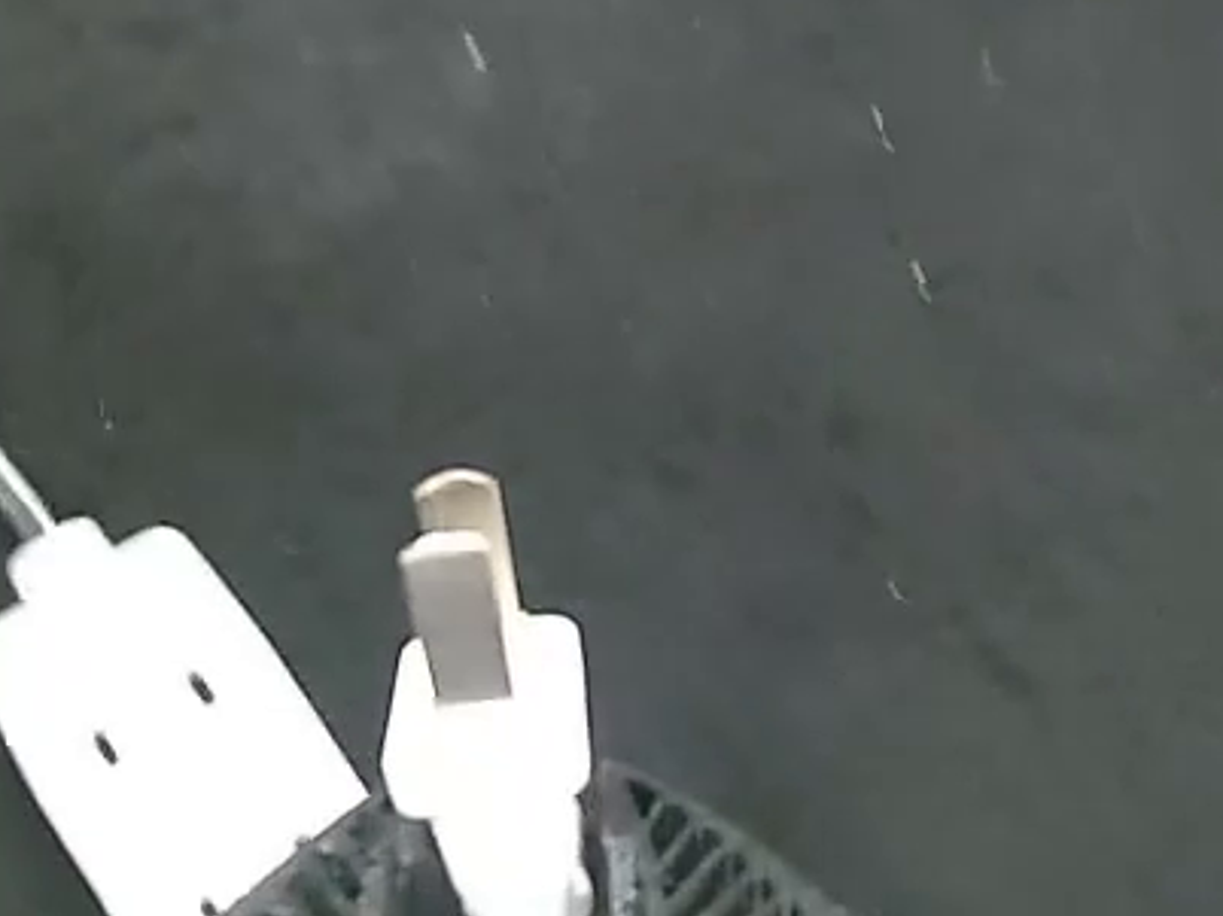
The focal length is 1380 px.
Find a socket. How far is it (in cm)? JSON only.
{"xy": [168, 725], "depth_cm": 16.0}
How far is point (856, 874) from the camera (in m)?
0.19
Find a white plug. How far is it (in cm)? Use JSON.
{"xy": [485, 719], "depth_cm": 12.0}
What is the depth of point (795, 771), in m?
0.19
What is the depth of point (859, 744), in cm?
19.1
